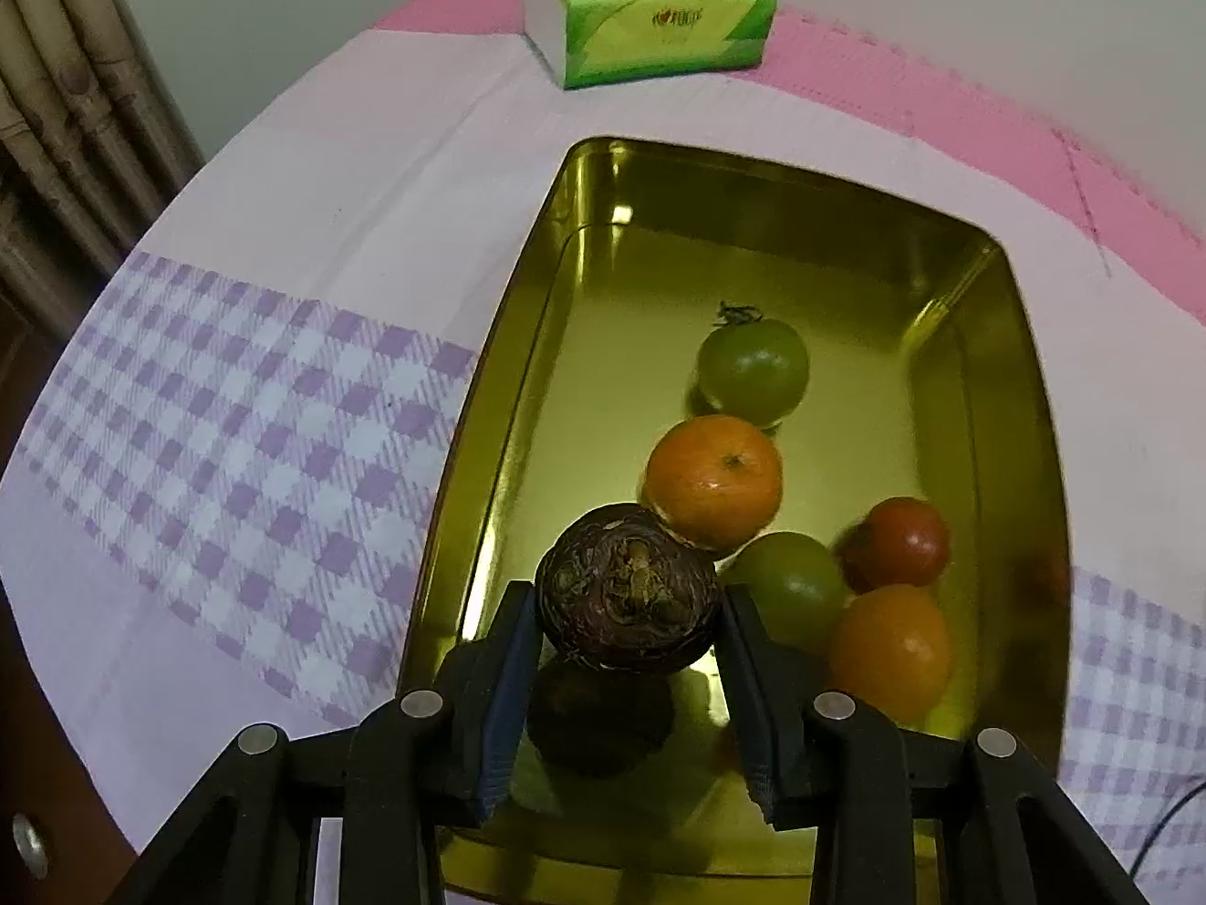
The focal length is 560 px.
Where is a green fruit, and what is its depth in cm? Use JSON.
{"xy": [751, 362], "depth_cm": 16.8}
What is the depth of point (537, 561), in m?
0.17
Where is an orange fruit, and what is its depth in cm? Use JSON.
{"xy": [715, 481], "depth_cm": 15.1}
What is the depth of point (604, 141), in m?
0.18
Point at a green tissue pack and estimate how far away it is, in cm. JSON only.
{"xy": [604, 15], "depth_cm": 23.2}
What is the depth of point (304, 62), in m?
0.50
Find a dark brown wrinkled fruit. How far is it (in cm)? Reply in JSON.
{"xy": [629, 597], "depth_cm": 10.3}
